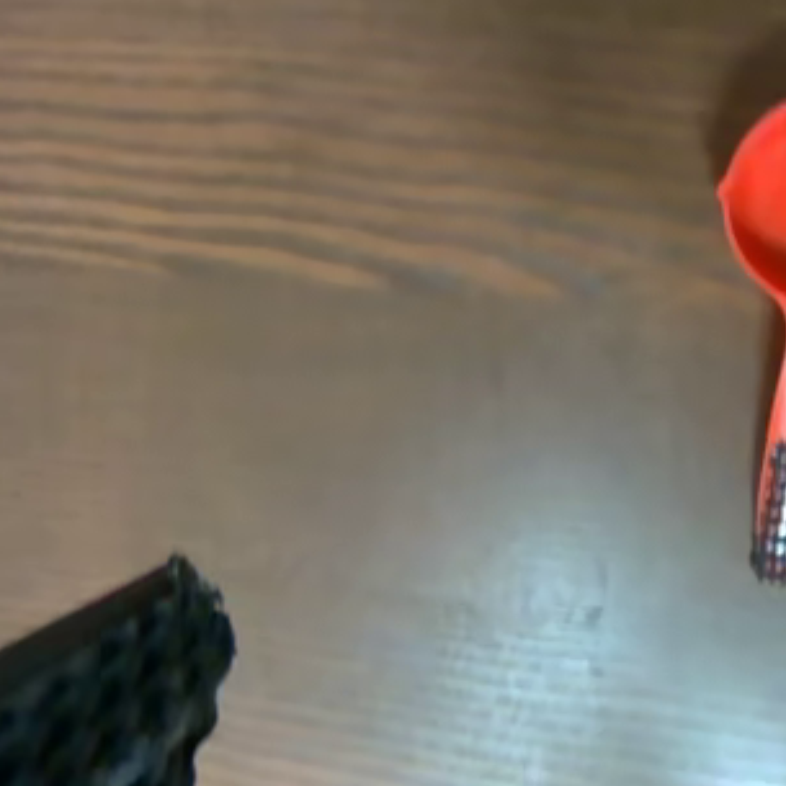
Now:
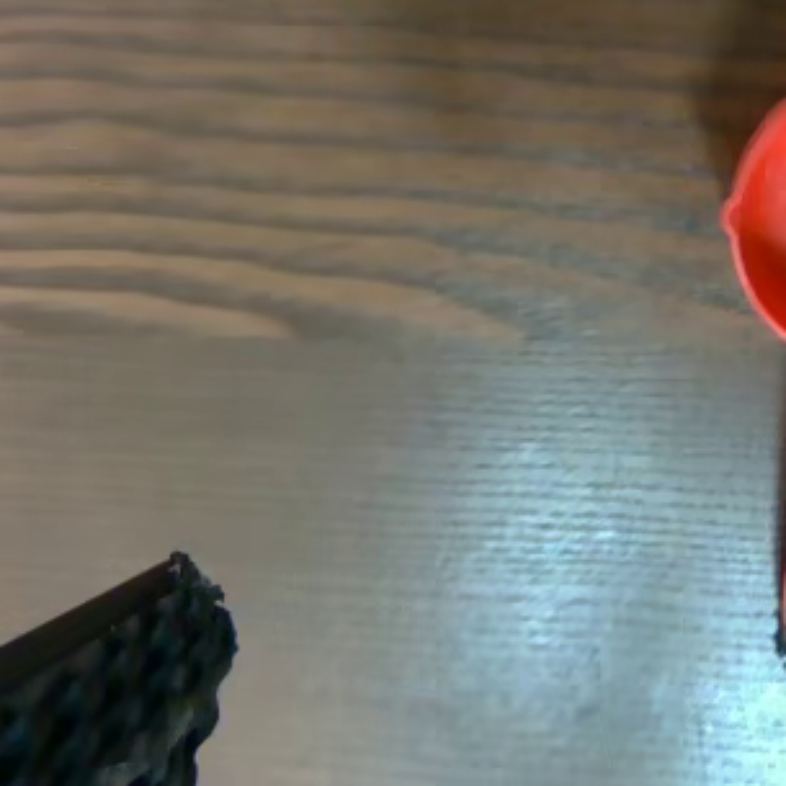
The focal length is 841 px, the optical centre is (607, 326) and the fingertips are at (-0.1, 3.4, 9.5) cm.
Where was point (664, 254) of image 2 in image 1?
[674, 238]
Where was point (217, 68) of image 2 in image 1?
[358, 89]
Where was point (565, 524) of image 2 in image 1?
[586, 447]
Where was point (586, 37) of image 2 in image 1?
[627, 81]
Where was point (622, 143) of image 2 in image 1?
[647, 157]
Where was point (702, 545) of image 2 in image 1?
[691, 468]
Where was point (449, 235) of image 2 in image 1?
[516, 217]
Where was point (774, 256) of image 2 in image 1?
[753, 225]
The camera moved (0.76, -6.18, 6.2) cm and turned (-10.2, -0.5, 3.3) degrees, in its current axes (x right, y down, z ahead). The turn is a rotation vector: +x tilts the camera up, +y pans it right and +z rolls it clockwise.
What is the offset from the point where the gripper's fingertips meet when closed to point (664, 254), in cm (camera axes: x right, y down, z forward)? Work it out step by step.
Same point in image 1: (674, 238)
Lens distortion: small
Corrected for the turn = (674, 238) rotated by (10.2, 0.5, -3.3) degrees = (674, 78)
Shift in y = 78 − 254 = -176 px
Pixels from centre = 78 − 326 = -248 px
Depth = (focal length × move down − pixels from centre × move ahead) / shift = (841 × (-6.18) − (-248) × 6.2) / (-176) = (-5197.38 − (-1537.6)) / (-176) = -3659.78 / (-176) = 20.8 cm
Right of the camera = (x − centre x) × depth / focal length = (664 − 607) × 20.8 / 841 = 1.4 cm
Down from the camera = (y − centre y) × depth / focal length = (254 − 326) × 20.8 / 841 = -1.8 cm
From the fingertips = (right, down, depth) − fingertips = (1.4, -1.8, 20.8) − (-0.1, 3.4, 9.5) = (1.5, -5.2, 11.3) cm
Between the fingers? no
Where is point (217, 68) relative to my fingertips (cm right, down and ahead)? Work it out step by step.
Same point in image 1: (358, 89)
Lens distortion: small
Corrected for the turn = (358, 89) rotated by (10.2, 0.5, -3.3) degrees = (331, -66)
Shift in y = -66 − 68 = -134 px
Pixels from centre = -66 − 326 = -392 px
Depth = (focal length × move down − pixels from centre × move ahead) / shift = (841 × (-6.18) − (-392) × 6.2) / (-134) = (-5197.38 − (-2430.4)) / (-134) = -2766.98 / (-134) = 20.6 cm
Right of the camera = (x − centre x) × depth / focal length = (217 − 607) × 20.6 / 841 = -9.6 cm
Down from the camera = (y − centre y) × depth / focal length = (68 − 326) × 20.6 / 841 = -6.3 cm
From the fingertips = (right, down, depth) − fingertips = (-9.6, -6.3, 20.6) − (-0.1, 3.4, 9.5) = (-9.5, -9.7, 11.1) cm
Between the fingers? no
